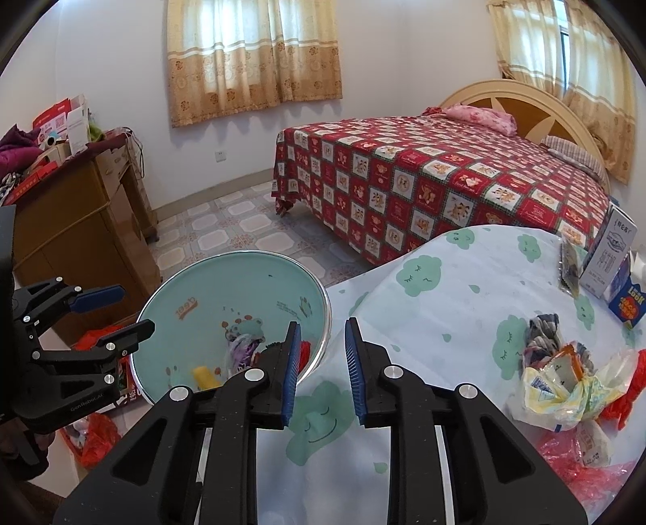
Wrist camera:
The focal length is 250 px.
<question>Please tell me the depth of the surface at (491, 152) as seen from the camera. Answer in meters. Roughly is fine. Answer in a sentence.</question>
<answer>The surface at (491, 152) has a depth from the camera of 0.78 m.</answer>
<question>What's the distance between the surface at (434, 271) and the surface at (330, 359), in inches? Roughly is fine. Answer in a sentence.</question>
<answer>Measured point to point, the surface at (434, 271) and the surface at (330, 359) are 6 in apart.</answer>
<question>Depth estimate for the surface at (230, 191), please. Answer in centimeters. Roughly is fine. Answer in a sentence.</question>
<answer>Along the camera's viewing axis, the surface at (230, 191) is 201 cm out.</answer>
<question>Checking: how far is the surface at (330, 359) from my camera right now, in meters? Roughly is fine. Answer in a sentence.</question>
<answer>The surface at (330, 359) lies at roughly 0.16 m from the camera.</answer>
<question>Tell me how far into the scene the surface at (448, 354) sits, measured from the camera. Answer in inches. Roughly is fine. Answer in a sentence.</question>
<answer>Looking through the camera, the surface at (448, 354) is about 7 in away.</answer>
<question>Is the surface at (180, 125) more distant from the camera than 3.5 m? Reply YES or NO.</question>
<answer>NO.</answer>
